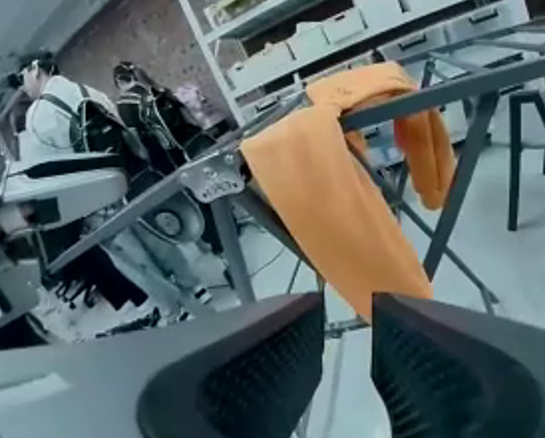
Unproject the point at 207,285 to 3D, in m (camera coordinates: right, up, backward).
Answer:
(-0.428, -0.441, -2.056)

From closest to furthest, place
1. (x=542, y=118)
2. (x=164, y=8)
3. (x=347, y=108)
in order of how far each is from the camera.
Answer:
(x=347, y=108) < (x=542, y=118) < (x=164, y=8)

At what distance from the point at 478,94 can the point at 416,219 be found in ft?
1.98

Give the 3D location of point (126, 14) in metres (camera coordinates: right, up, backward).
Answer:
(-1.576, 1.919, -2.526)

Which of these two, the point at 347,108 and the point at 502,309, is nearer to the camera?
the point at 347,108

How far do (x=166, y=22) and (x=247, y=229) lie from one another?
2.05 meters

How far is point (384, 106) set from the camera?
0.871 feet

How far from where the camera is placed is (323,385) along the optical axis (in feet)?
3.41

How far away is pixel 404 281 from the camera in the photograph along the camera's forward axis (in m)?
0.31

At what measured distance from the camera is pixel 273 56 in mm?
1758

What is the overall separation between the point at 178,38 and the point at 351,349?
2.82 meters

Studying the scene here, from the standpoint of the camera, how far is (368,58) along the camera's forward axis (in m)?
1.45

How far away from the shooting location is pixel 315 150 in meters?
0.29

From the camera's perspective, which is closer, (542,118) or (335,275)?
(335,275)

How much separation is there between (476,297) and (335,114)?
1012 millimetres

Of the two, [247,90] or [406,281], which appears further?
[247,90]

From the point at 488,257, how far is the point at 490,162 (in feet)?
2.67

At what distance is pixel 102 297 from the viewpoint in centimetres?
295.1

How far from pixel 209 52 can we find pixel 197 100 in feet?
1.75

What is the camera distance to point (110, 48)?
278.3cm

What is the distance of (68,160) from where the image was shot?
273 mm

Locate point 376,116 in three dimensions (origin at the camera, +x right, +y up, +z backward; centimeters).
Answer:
(10.3, 10.1, -27.3)

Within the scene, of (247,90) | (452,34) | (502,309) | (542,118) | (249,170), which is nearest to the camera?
(249,170)
